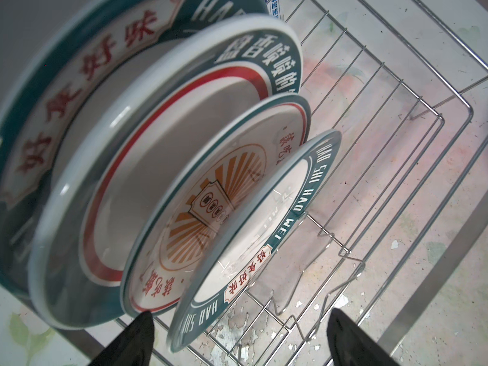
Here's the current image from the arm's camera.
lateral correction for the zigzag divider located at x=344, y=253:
Right.
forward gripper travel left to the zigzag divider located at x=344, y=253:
14.7 cm.
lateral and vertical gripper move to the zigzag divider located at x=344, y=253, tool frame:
14.0 cm right, 9.1 cm down.
